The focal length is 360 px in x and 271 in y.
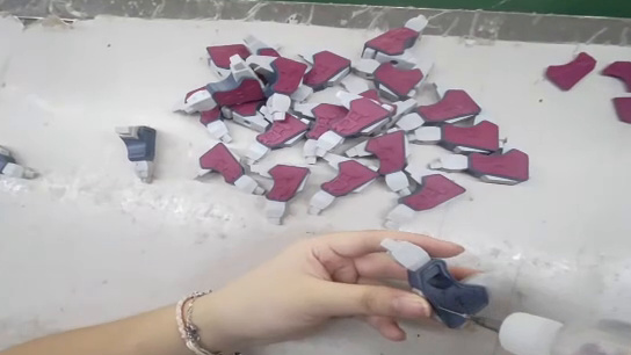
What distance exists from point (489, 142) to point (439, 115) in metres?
0.040

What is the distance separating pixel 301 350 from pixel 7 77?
1.294ft

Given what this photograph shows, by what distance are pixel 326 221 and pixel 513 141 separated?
150 millimetres

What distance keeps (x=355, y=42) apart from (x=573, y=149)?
186mm

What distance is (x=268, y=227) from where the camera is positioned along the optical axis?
0.878 ft

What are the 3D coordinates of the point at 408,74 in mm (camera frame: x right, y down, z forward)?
(63, -95, 278)

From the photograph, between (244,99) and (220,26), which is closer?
(244,99)

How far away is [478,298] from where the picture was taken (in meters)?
0.173

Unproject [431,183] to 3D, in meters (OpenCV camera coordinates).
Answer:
(0.076, 0.006, 0.257)

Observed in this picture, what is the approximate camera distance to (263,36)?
310 millimetres

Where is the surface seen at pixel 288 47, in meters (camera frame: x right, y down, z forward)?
(-0.024, -0.136, 0.305)

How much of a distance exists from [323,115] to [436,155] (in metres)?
0.089

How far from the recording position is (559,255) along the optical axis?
26.1 cm

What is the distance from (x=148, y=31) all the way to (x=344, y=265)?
0.302 metres

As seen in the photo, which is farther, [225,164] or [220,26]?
[220,26]

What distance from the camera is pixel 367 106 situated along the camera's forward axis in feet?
0.827

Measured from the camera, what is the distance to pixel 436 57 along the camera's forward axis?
30.3 centimetres

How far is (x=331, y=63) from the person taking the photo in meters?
0.281

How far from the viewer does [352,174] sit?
10.22 inches

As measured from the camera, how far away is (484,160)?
10.43 inches

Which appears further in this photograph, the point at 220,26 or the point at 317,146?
the point at 220,26
